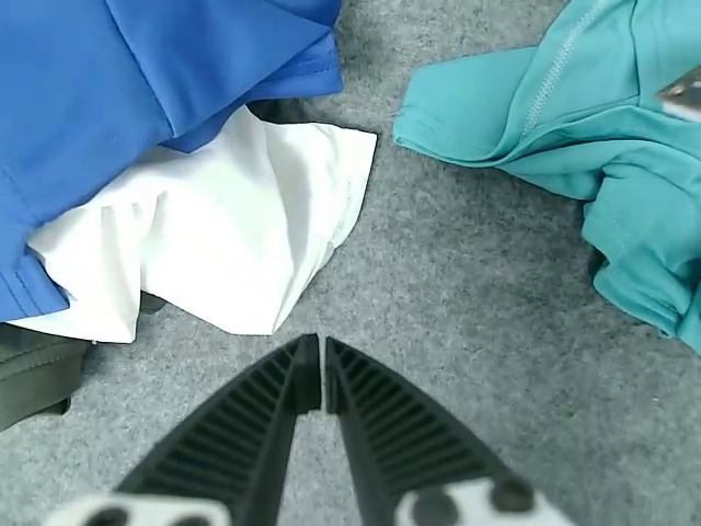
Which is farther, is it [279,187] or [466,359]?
[466,359]

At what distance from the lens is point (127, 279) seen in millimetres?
214

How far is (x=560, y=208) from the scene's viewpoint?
10.85 inches

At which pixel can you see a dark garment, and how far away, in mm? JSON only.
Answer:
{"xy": [29, 378], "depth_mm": 214}

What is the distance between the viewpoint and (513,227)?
27.6 cm

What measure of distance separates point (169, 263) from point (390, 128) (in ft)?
0.468

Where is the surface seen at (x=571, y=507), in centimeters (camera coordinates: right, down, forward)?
(12.1, 13.2, 26.9)

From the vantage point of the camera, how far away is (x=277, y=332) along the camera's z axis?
0.279m

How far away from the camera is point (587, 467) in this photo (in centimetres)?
27.0

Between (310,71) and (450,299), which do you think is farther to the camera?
(450,299)

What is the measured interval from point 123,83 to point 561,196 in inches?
8.84

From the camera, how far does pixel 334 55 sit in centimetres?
19.7

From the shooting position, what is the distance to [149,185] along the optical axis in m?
0.182

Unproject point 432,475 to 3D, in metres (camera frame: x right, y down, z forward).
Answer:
(0.014, 0.035, 0.083)

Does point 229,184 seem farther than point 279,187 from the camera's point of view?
No

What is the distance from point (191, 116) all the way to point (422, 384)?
0.183 meters

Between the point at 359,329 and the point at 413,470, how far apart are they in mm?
193

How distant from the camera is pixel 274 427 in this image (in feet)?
0.318
